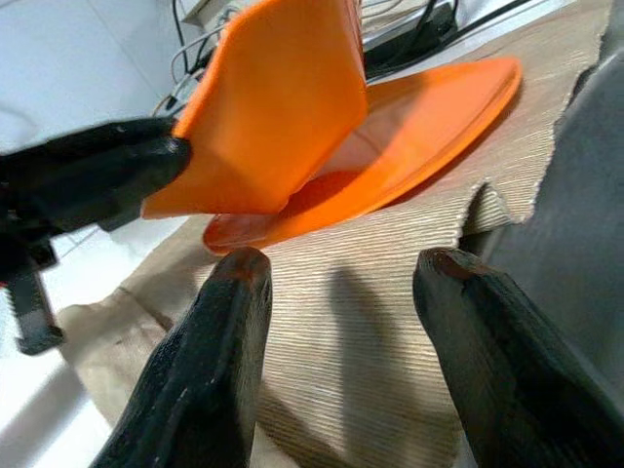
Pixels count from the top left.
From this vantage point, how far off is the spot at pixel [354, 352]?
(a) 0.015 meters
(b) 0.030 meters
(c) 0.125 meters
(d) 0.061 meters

c

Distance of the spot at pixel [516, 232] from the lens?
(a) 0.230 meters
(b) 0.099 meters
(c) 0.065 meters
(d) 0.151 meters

d

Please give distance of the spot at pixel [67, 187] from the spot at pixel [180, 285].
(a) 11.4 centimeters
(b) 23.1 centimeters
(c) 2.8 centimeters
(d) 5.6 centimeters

a

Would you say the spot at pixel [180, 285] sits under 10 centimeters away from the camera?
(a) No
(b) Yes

a

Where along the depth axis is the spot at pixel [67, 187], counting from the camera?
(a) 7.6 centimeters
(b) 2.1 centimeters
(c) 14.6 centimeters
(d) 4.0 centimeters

c

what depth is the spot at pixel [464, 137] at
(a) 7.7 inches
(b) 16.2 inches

a

